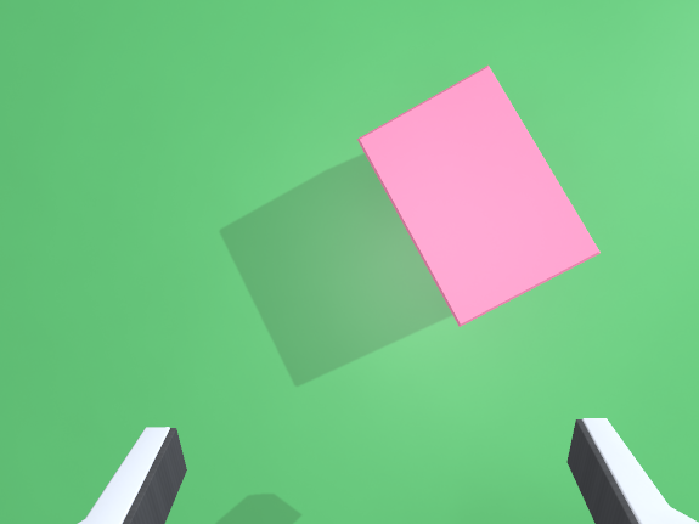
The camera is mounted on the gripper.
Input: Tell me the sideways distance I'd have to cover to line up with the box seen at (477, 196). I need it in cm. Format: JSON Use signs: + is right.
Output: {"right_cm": 3.4}
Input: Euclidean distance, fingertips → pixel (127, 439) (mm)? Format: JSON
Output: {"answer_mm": 137}
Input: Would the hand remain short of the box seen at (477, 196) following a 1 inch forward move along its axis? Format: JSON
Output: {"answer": true}
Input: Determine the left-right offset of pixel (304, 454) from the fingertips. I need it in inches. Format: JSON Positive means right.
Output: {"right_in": -1.1}
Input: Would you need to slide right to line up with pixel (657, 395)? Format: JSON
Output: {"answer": true}
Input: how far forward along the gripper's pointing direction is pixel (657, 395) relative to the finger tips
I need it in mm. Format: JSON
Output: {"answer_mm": 46}
